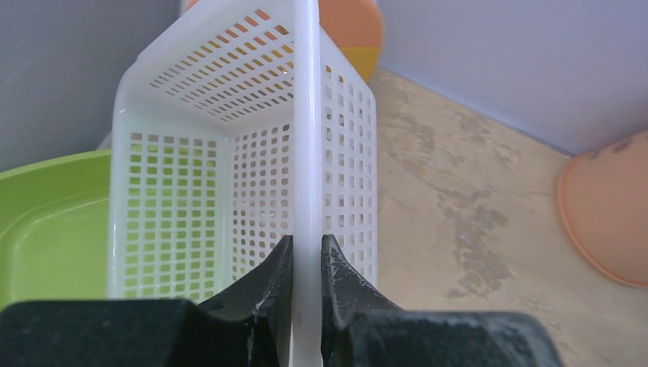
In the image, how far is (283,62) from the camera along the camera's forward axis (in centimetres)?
21.3

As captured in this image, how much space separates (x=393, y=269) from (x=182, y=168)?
318 mm

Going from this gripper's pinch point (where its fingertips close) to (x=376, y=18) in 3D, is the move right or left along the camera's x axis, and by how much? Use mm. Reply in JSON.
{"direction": "right", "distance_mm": 58}

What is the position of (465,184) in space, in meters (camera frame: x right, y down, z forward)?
(0.228, -0.004, 0.545)

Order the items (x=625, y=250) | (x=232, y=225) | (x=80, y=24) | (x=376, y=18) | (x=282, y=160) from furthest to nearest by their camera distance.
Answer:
1. (x=625, y=250)
2. (x=80, y=24)
3. (x=376, y=18)
4. (x=232, y=225)
5. (x=282, y=160)

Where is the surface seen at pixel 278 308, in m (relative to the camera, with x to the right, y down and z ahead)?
(-0.013, 0.031, 0.084)

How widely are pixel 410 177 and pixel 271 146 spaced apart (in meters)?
0.306

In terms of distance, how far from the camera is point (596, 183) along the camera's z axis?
50.2 cm

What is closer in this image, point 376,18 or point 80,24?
point 376,18

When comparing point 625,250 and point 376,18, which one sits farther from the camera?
point 625,250

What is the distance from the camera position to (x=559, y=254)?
533 millimetres

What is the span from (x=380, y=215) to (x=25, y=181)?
44.0cm

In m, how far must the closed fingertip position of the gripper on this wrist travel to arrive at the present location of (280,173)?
0.135

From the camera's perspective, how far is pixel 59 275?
15.22 inches

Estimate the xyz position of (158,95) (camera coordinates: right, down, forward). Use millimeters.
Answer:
(-140, -75, 269)

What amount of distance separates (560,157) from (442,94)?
0.819 feet

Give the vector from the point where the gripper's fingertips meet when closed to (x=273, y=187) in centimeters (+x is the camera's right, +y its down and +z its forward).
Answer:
(-3.9, -2.3, 12.9)

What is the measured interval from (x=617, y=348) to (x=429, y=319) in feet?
2.195

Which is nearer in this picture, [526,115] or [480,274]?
[480,274]

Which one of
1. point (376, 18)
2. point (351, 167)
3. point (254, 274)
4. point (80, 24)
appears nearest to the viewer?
point (254, 274)

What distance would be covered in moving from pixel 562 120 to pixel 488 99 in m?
0.131

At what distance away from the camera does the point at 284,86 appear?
0.785 ft

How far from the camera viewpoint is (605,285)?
52.8cm

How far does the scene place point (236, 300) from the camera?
78 millimetres

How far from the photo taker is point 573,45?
465 millimetres

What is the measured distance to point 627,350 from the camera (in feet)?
1.626

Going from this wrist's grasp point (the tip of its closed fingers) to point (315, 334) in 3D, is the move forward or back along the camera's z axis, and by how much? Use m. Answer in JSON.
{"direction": "back", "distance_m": 0.028}
